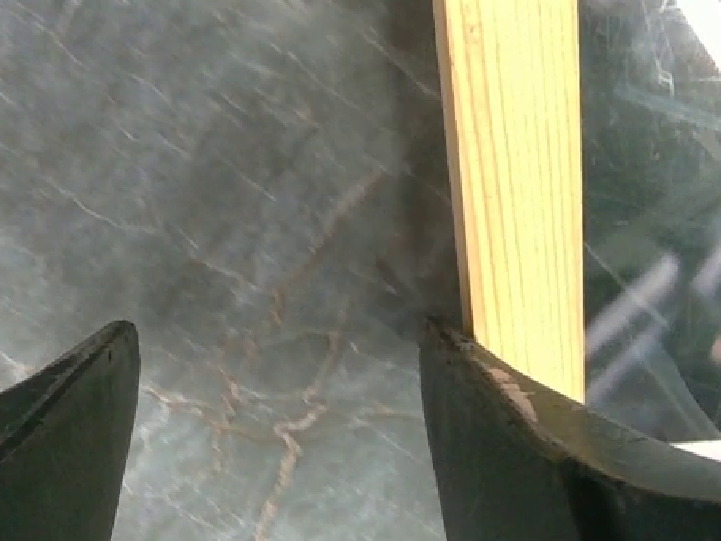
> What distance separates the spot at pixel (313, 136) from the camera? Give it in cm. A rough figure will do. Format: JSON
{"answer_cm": 14}
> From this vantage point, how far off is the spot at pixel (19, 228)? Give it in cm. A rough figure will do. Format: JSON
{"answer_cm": 14}
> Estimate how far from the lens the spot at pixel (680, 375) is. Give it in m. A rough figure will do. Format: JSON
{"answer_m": 0.16}
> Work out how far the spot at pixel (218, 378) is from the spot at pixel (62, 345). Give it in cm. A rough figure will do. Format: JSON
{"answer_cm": 4}
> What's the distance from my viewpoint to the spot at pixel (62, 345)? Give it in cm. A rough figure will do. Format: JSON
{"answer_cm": 16}
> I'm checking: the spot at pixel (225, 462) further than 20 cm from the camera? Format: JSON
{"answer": false}
